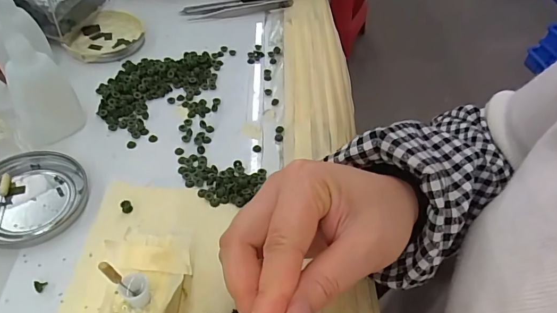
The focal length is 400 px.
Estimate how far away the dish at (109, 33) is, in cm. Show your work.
Endpoints: (64, 38), (145, 38)
True span ≈ 8.2 cm
Apparent span = 145 - 64 = 81 px
Distance = focal length · true span / apparent span = 400 · 8.2 / 81 = 40.5 cm
